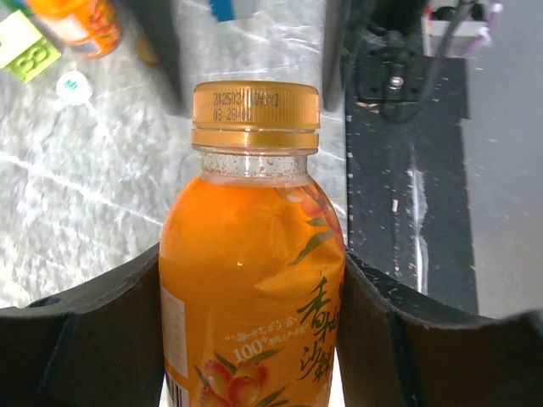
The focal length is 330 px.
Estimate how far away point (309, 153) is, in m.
0.100
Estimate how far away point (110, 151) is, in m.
0.330
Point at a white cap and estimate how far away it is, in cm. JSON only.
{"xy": [73, 86], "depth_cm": 33.0}
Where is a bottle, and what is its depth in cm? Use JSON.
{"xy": [254, 280], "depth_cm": 8.6}
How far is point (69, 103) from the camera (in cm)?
33.8
